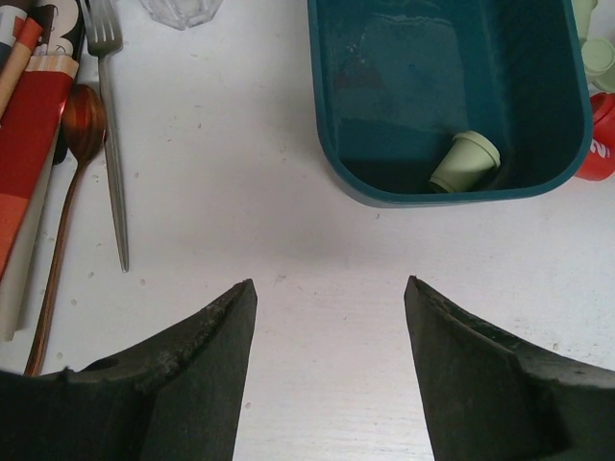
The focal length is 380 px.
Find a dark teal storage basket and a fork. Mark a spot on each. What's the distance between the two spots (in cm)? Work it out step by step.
Dark teal storage basket: pixel (413, 72), depth ≈ 29.3 cm
Fork: pixel (103, 31), depth ≈ 29.2 cm
Offset in the image plane ≈ 24.6 cm
Depth offset = 29.3 − 29.2 = 0.1 cm
Straight-line distance = √(offset in the image plane² + depth offset²) = √(24.6² + 0.1²) = 24.6 cm
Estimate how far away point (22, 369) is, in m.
0.255
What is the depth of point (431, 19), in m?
0.300
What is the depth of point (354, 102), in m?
0.288
